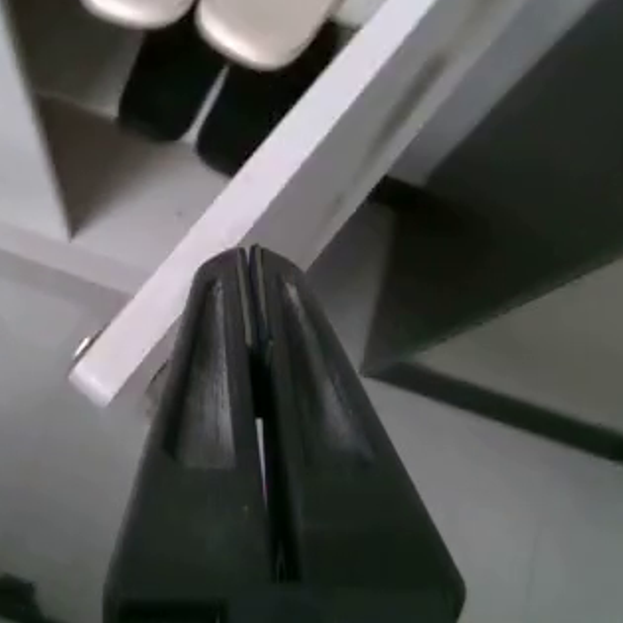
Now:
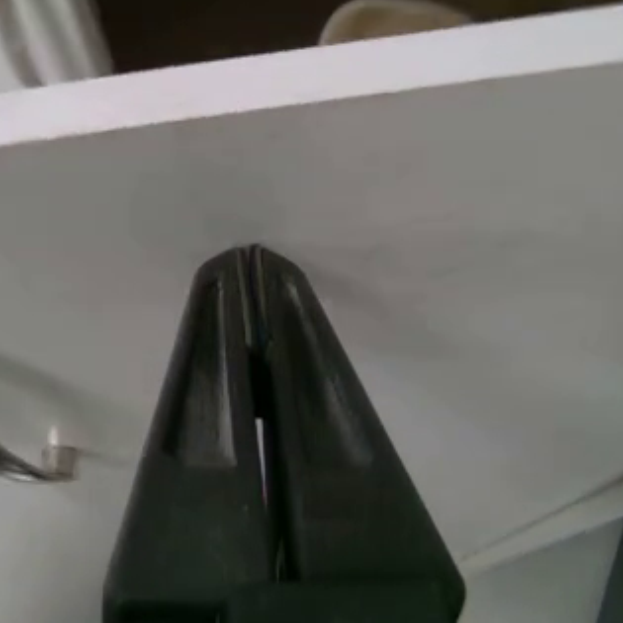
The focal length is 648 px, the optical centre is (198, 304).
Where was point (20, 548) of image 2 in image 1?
out of view
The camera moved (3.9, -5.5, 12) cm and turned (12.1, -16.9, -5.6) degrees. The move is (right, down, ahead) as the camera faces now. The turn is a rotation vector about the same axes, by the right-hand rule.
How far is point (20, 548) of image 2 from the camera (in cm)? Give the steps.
Match in image 1: out of view, so can't triangulate
Depth by eye ≈ 86.7 cm
